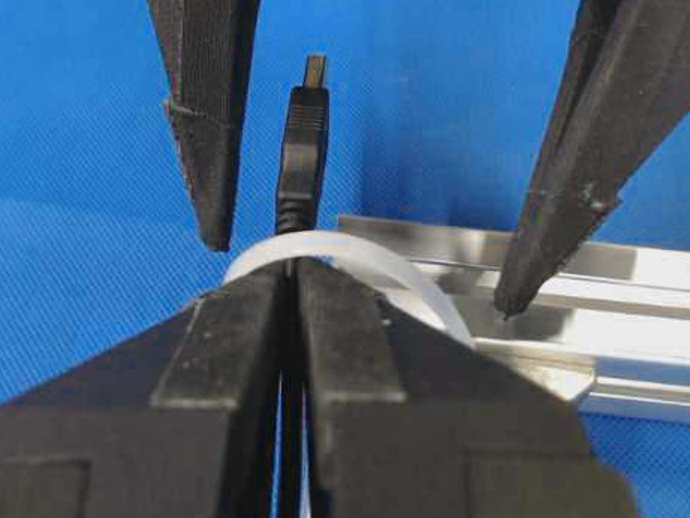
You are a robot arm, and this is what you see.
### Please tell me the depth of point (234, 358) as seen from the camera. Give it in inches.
It's about 4.2 inches away.

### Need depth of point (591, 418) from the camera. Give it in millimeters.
About 216 millimeters.

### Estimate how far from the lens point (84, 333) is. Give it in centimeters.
It's about 21.6 centimeters away.

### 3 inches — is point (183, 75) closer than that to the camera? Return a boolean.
False

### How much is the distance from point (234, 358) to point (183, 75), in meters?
About 0.054 meters.

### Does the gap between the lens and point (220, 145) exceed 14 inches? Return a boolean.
False

